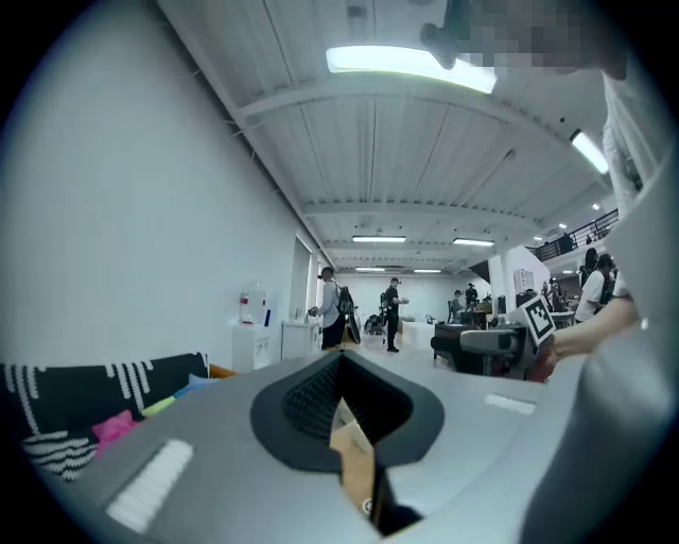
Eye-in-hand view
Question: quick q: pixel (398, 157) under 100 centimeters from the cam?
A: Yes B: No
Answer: B

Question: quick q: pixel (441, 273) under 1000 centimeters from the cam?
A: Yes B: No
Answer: A

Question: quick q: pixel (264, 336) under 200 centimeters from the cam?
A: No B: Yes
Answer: B

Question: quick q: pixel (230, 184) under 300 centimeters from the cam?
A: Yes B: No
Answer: A

